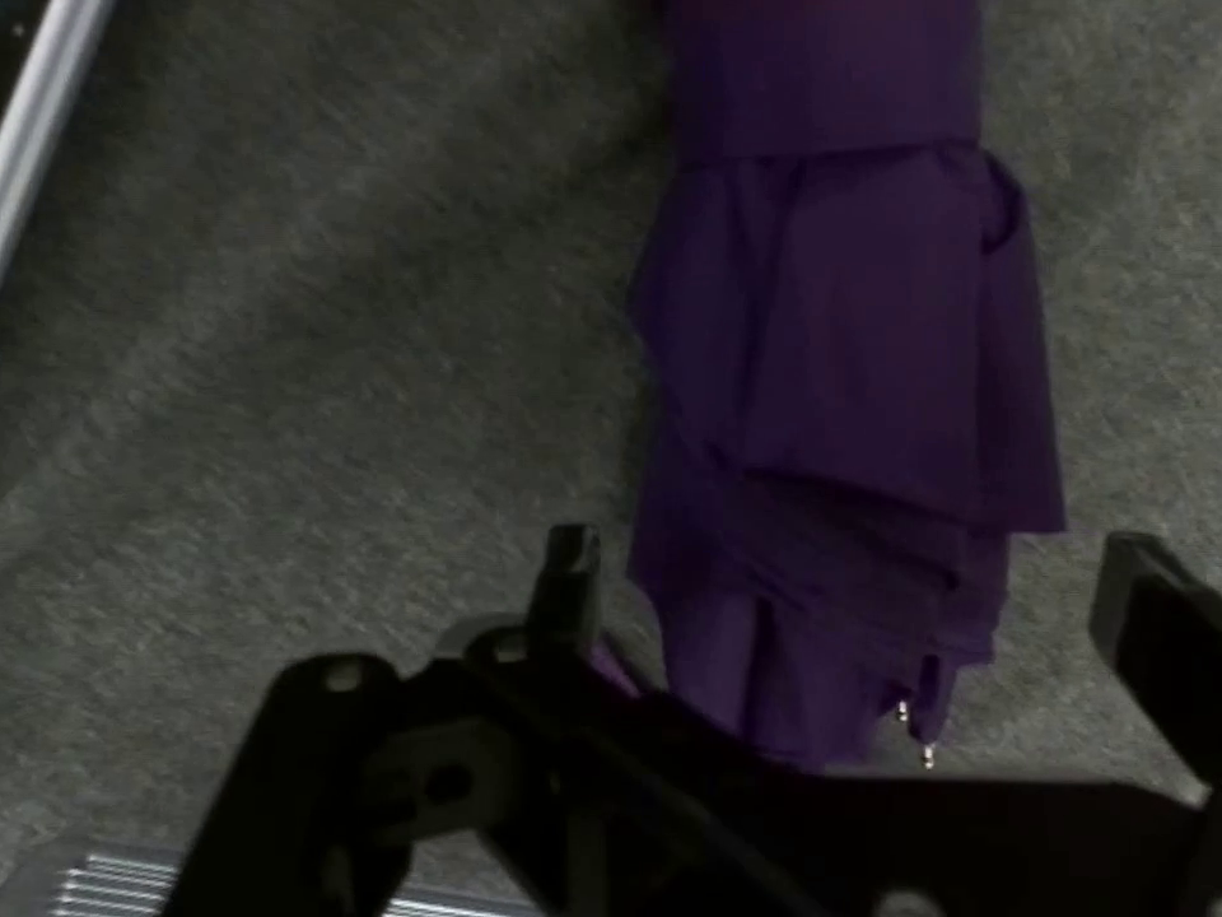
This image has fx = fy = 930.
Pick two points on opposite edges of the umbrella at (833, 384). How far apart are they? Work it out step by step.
Physical span ≈ 6.2 cm
Edges: (658, 384), (1048, 384)
Span in the image = 1048 − 658 = 390 px
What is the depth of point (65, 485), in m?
0.164
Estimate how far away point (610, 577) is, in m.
0.195
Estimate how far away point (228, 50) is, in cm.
14.9
